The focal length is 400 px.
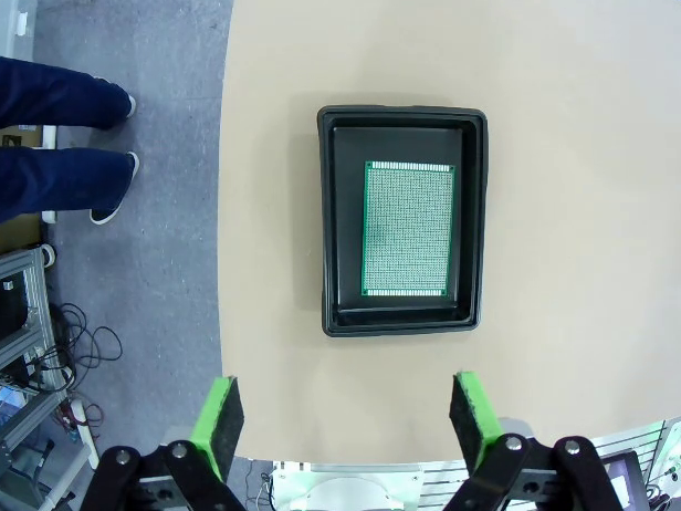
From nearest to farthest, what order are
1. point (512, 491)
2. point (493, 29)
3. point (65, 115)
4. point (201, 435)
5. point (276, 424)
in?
point (512, 491)
point (201, 435)
point (493, 29)
point (276, 424)
point (65, 115)

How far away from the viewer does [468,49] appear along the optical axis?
31.6cm

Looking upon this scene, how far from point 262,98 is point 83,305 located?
134.3 cm

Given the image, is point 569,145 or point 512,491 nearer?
point 512,491

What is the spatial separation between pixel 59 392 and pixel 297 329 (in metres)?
1.39

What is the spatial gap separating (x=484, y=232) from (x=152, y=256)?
1185mm

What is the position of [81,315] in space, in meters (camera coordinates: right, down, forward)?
(-0.986, 0.226, 1.276)

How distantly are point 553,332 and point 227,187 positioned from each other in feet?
1.17

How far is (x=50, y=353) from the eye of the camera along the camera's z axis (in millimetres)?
1141

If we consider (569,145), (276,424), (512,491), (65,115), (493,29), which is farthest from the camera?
(65,115)

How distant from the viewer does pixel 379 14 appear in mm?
308

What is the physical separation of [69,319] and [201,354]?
1.893 feet

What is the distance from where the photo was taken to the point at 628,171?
34.1cm

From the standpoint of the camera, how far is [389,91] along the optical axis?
0.32 meters

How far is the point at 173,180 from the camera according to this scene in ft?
3.89

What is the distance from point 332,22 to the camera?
12.18 inches

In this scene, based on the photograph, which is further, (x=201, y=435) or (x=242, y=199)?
(x=242, y=199)

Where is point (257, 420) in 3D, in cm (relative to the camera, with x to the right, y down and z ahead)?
(-8.8, 17.3, 38.7)

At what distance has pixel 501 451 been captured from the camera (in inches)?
3.46

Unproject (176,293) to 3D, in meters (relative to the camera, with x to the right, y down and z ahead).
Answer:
(-0.554, 0.127, 1.261)

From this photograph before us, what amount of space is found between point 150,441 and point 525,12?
5.845ft

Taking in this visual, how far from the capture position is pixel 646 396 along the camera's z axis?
1.321 ft

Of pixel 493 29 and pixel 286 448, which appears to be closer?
pixel 493 29
